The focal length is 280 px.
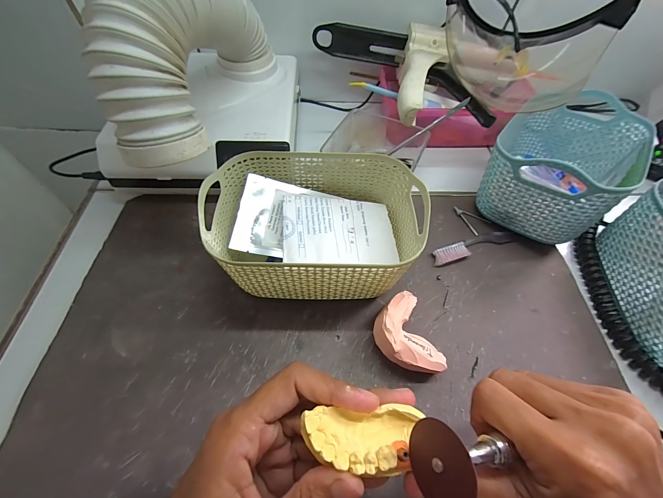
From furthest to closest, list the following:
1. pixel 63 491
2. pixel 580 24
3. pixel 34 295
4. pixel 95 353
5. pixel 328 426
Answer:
pixel 580 24, pixel 34 295, pixel 95 353, pixel 63 491, pixel 328 426

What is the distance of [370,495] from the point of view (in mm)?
196

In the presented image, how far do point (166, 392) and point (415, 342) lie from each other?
201mm

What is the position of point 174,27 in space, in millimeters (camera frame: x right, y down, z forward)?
(-105, -148, 189)

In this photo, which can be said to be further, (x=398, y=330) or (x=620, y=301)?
(x=620, y=301)

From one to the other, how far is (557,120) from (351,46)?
0.272 meters

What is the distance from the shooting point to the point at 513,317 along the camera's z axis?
26.9cm

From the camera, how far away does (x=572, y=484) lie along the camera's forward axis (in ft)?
0.376

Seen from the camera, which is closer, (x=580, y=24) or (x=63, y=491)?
(x=63, y=491)

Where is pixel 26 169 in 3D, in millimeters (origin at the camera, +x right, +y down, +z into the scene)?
(-483, -126, 446)

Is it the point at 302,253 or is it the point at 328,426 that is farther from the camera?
the point at 302,253

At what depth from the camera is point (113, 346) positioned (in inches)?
9.38

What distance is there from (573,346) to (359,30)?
0.408 meters

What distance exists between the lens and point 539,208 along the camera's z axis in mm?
267

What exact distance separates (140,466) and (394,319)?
0.698 feet

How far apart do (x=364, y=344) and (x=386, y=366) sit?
25 mm

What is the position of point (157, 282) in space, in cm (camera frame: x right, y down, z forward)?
(-16.6, 3.2, 26.9)

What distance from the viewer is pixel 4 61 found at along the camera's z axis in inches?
18.23

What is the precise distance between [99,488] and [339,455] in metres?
0.186

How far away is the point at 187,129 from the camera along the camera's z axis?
0.205m

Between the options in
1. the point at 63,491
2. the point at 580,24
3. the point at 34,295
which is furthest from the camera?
the point at 580,24

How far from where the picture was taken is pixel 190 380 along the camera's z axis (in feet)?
0.752

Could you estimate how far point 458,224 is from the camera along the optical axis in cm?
32.2
